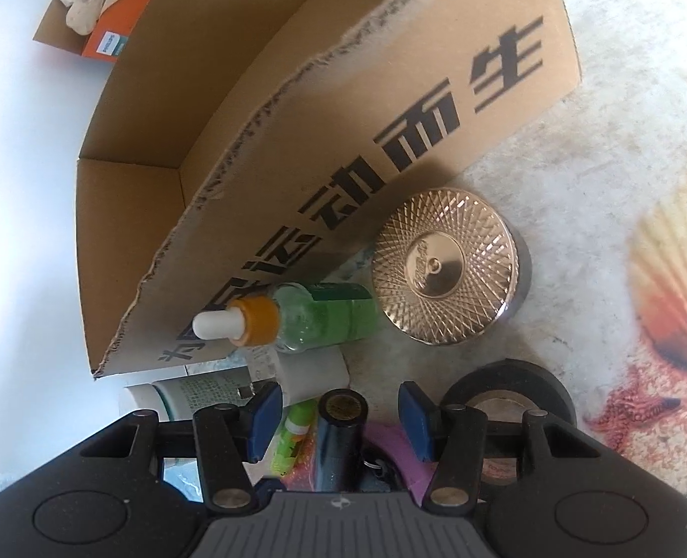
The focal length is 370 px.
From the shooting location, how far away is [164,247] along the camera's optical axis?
0.115 m

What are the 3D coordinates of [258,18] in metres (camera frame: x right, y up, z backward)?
(-0.064, 0.200, -0.230)

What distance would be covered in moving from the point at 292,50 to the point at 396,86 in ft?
0.627

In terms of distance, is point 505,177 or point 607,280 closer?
point 607,280

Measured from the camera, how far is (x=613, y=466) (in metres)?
0.055

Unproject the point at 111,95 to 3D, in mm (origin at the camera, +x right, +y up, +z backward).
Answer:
(-184, 150, -229)

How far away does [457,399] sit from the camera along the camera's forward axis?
148 mm

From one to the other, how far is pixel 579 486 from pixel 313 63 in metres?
0.103

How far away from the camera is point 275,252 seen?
0.509 feet

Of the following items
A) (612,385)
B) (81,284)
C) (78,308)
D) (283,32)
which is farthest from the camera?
(78,308)

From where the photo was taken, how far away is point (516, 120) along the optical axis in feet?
0.434

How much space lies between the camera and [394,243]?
0.136 metres

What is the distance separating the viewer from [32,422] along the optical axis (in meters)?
0.503

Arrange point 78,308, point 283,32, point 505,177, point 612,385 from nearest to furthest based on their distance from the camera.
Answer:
1. point 612,385
2. point 505,177
3. point 283,32
4. point 78,308

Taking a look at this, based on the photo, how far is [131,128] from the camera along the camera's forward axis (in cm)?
26.8

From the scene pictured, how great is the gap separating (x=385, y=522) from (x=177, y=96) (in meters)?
0.323

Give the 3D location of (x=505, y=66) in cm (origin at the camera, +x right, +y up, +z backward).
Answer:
(5.1, 6.9, -9.7)

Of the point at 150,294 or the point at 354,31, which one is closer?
the point at 354,31

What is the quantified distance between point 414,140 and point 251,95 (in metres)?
0.198

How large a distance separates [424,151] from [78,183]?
28.6 centimetres

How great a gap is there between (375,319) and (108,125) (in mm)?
272

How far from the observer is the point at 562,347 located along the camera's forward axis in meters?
0.131

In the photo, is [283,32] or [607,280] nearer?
[607,280]
